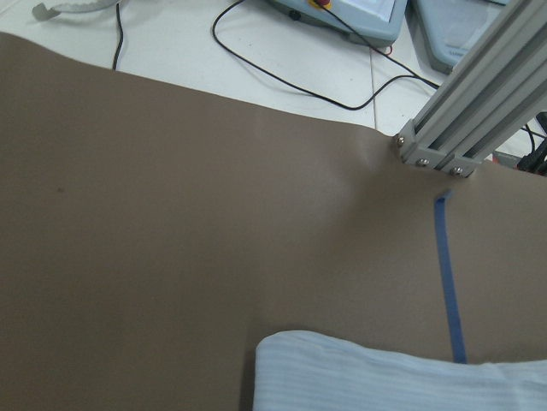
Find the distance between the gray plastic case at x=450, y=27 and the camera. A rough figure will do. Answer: 62 cm.
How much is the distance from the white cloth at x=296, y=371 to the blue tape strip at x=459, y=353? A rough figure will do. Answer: 12 cm.
